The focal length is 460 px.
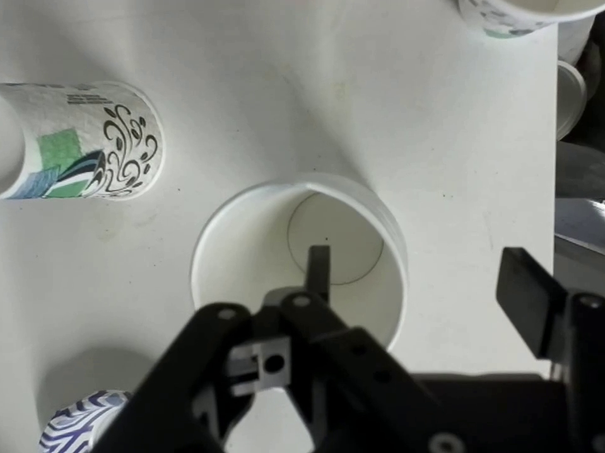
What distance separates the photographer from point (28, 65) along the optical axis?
0.364 m

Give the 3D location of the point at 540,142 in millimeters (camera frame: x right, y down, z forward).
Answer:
(155, -55, 294)

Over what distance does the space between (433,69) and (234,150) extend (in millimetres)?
149

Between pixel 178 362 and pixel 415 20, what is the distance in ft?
0.903

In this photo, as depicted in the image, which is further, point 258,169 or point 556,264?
point 556,264

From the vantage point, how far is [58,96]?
10.93 inches

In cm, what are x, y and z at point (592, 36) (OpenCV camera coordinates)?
(46.2, -30.4, 71.5)

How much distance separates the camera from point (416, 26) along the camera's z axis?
0.977 ft

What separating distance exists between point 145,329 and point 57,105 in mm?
191

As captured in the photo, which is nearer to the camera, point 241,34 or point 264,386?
point 264,386

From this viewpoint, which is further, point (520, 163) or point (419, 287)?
point (419, 287)

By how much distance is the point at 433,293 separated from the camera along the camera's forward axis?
32.7 centimetres

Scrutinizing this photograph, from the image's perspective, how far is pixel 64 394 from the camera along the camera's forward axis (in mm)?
415

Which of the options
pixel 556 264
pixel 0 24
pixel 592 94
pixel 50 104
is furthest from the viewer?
pixel 592 94

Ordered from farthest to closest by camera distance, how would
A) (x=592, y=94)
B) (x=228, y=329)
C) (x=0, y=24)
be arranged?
1. (x=592, y=94)
2. (x=0, y=24)
3. (x=228, y=329)

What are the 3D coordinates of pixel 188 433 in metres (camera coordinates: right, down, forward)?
(-0.020, 0.036, 0.081)

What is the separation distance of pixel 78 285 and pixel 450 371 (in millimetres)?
303

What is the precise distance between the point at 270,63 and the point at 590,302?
0.263 metres

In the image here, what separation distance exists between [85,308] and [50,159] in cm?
17.5

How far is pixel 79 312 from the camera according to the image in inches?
15.58

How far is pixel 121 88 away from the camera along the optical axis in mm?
340

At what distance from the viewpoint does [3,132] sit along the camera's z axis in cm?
25.3

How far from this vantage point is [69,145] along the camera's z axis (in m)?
0.270
